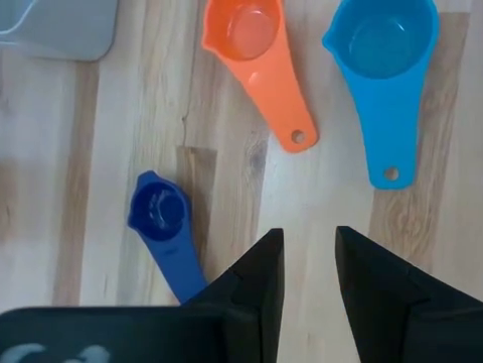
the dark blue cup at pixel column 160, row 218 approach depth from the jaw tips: 15.8 centimeters
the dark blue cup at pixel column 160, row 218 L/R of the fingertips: Left
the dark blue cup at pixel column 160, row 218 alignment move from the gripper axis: 11.3 centimeters to the left / 6.8 centimeters down
